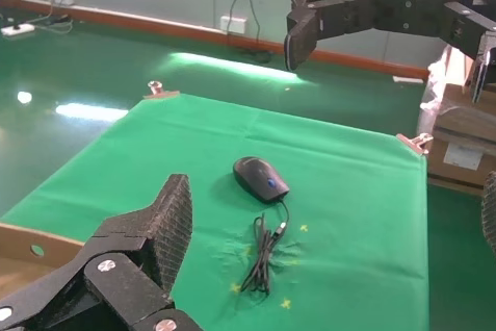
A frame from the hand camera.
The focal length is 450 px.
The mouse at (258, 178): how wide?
about 60 millimeters
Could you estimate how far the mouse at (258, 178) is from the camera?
about 736 millimeters
